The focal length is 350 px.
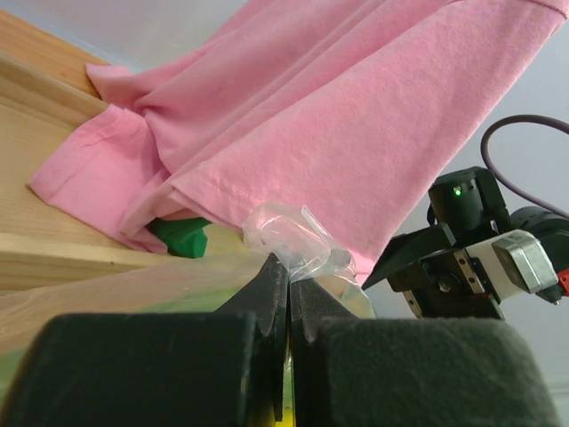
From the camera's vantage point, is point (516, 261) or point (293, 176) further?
point (516, 261)

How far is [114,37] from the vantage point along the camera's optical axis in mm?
586

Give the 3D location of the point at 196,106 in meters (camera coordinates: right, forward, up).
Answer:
(-0.111, 0.412, 0.131)

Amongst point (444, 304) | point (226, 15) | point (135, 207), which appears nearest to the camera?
point (135, 207)

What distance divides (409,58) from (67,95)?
1.213ft

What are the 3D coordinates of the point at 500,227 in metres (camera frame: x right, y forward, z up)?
(0.228, 0.372, -0.011)

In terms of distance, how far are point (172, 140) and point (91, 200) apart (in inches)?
4.63

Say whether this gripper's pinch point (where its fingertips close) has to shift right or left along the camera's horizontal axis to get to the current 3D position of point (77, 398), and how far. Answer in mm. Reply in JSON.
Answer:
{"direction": "left", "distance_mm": 18}

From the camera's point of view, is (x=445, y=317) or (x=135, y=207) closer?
(x=135, y=207)

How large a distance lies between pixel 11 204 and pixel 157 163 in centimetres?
19.1

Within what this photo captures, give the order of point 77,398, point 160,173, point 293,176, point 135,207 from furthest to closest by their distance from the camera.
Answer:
point 160,173 → point 135,207 → point 293,176 → point 77,398

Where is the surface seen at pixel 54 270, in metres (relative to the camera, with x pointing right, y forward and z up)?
(-0.176, 0.257, -0.041)

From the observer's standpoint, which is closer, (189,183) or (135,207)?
(189,183)

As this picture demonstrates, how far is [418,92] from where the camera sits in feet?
0.62

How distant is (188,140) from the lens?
16.20 inches

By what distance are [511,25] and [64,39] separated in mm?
613

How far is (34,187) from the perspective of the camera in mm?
316

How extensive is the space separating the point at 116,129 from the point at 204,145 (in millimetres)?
134

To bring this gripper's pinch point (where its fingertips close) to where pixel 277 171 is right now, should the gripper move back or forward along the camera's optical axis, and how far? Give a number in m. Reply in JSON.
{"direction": "forward", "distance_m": 0.053}

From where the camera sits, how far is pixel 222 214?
211 millimetres

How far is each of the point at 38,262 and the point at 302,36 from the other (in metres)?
0.29

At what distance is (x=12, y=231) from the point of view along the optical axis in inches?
11.01

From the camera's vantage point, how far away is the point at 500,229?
37.4 cm

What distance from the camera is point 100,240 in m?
0.34

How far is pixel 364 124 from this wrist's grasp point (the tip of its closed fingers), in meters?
0.09

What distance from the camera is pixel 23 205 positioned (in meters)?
0.30

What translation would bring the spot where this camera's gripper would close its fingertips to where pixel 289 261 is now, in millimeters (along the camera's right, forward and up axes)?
(0, -21, 2)
